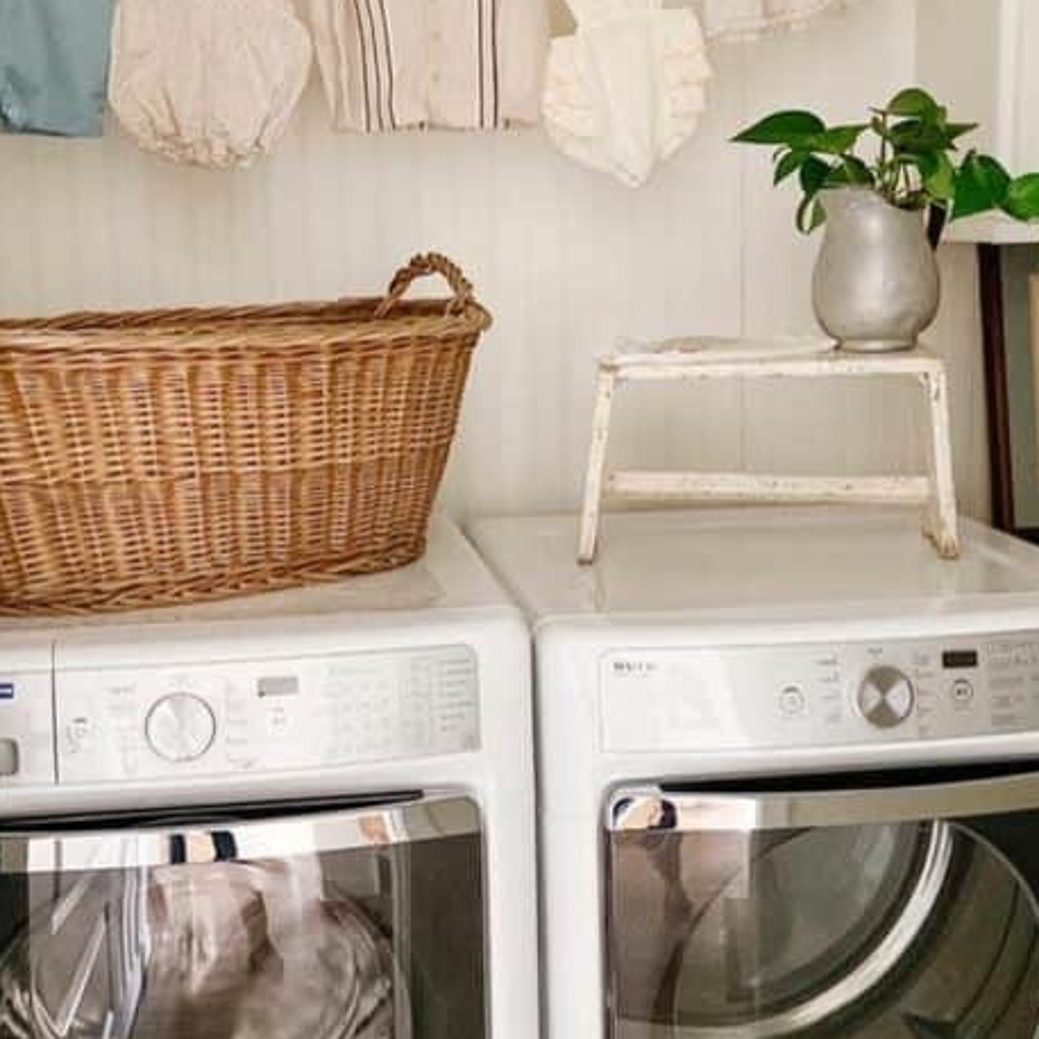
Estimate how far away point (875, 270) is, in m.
2.17
